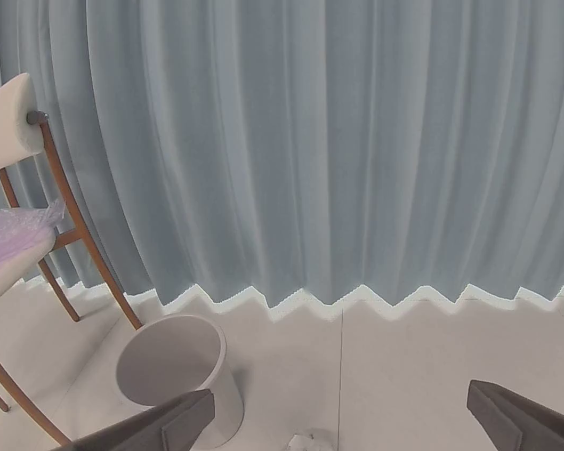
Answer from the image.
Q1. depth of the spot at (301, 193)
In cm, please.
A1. 72.3 cm.

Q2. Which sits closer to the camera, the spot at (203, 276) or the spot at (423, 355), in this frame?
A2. The spot at (423, 355).

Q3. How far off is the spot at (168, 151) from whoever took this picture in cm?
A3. 73.4 cm.

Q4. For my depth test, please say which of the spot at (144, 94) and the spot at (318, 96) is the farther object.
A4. The spot at (144, 94).

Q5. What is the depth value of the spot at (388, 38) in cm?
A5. 50.6 cm.

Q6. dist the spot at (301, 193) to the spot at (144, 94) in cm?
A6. 52.0 cm.

